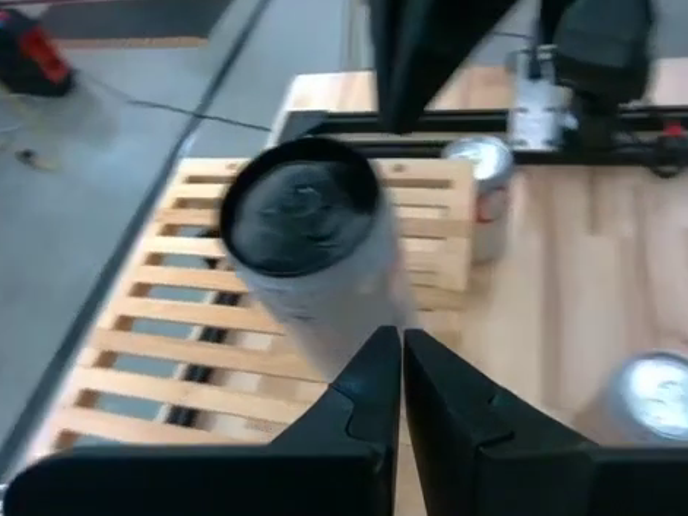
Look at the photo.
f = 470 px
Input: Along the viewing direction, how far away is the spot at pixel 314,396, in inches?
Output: Close to 10.9 in.
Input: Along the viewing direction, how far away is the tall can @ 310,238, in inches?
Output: Close to 5.5 in.
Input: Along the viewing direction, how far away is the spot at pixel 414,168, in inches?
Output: Close to 13.9 in.
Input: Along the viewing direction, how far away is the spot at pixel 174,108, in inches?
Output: Close to 90.1 in.
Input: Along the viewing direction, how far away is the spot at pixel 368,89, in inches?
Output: Close to 26.4 in.
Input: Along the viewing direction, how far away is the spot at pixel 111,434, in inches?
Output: Close to 11.4 in.
